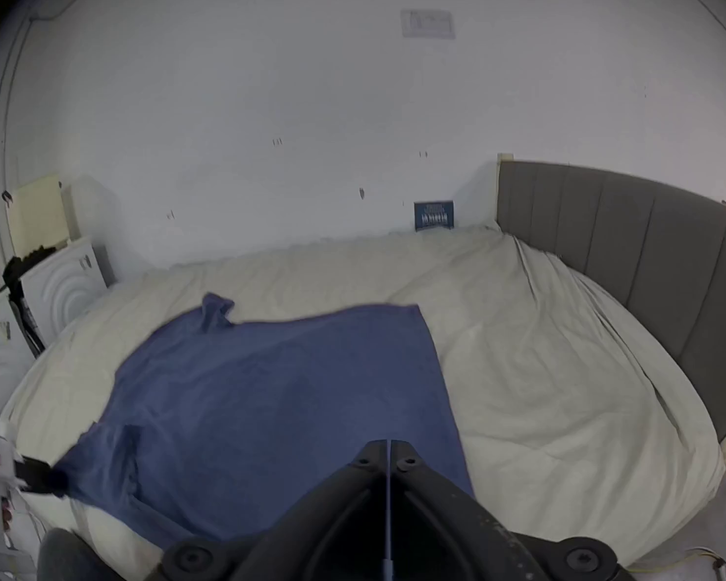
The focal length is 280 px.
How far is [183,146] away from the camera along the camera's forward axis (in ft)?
3.445

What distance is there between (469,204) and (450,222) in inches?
4.77

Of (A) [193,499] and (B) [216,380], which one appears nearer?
(A) [193,499]

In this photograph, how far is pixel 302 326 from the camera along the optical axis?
52.9 cm

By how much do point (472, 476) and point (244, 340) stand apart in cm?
45.6

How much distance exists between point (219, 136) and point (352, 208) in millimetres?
715

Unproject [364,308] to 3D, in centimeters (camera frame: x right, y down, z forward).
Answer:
(0.2, 3.5, 55.4)

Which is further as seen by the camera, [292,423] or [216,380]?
[216,380]

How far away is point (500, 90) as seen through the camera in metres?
0.928

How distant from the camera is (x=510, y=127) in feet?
3.277

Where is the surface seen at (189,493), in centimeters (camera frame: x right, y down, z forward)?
(-22.0, 23.3, 23.3)

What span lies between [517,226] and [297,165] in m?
0.913

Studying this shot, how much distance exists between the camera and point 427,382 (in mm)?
366

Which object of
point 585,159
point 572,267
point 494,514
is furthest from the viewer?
point 585,159

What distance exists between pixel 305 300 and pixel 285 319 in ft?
0.279

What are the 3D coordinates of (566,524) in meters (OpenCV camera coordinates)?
(0.200, 0.231, 0.157)

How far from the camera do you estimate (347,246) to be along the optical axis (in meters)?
1.038

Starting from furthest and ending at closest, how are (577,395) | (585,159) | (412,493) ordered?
1. (585,159)
2. (577,395)
3. (412,493)

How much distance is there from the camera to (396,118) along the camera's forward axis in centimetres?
102.2

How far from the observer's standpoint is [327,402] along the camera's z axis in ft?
1.175

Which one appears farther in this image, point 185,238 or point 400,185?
point 185,238

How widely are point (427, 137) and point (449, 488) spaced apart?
1.238 metres

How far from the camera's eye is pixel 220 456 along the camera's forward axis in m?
0.287
